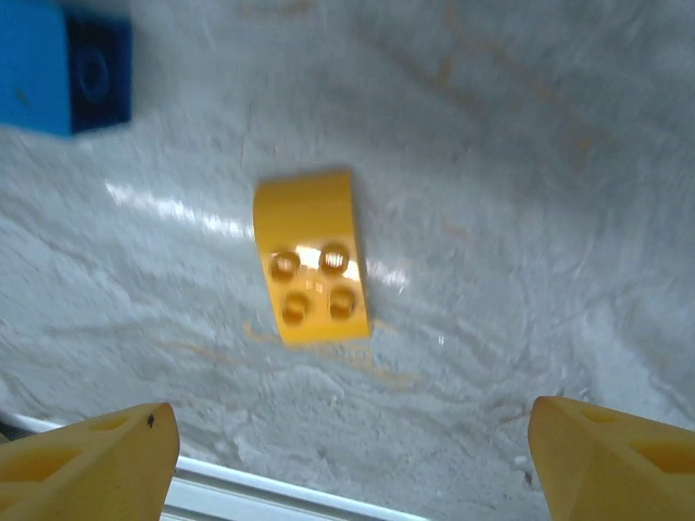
[request] In which lateral direction, left or right, does the blue lego sit relative to the gripper?
[reply] left
[request] Work out whether, in its camera frame, the gripper shifts up or down to point straight at the blue lego.
[reply] up
[request] If the hand keeps moving straight where it points, how far until the fingertips are level with the blue lego, in millimetres? Number only.
[reply] 45
